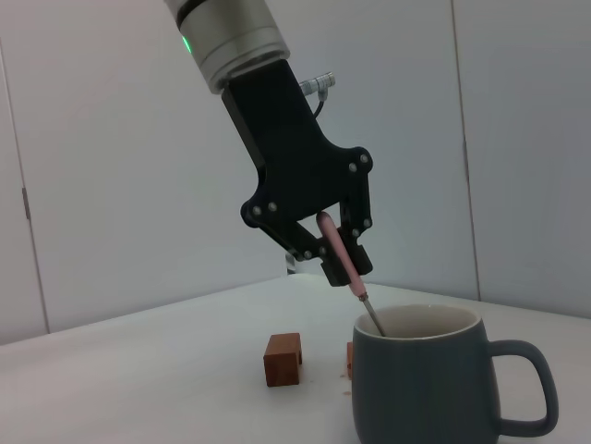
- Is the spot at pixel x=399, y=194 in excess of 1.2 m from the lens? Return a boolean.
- false
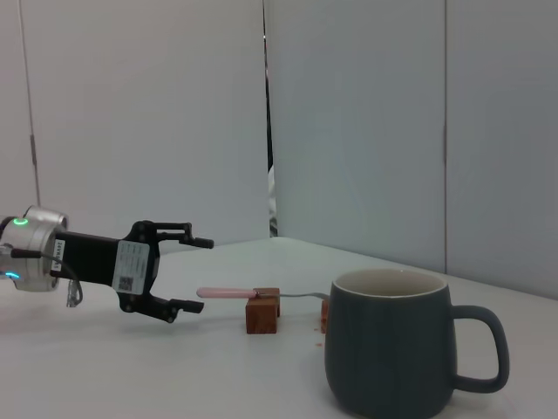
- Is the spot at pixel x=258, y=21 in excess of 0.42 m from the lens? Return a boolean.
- true
